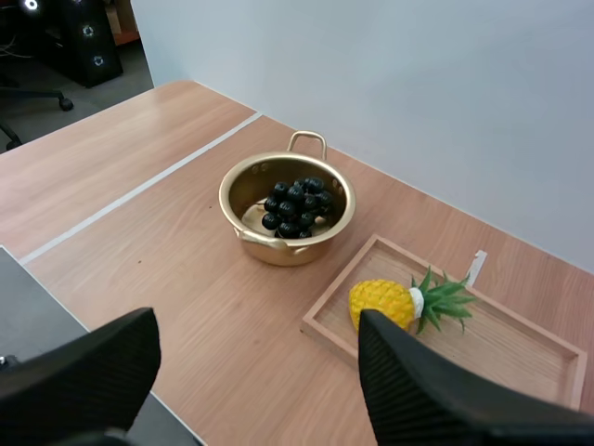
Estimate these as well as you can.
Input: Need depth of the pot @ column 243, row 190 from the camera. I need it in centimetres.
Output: 48.7 centimetres or so.
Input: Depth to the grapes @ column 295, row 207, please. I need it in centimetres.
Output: Somewhere near 43.3 centimetres.
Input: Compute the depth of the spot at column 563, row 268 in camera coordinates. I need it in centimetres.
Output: I'd say 48.6 centimetres.
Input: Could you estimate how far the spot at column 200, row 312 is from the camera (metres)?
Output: 0.405 metres, roughly.
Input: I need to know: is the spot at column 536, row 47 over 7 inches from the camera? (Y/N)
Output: Y
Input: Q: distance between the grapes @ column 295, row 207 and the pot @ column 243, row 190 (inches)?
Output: Just about 3.6 inches.
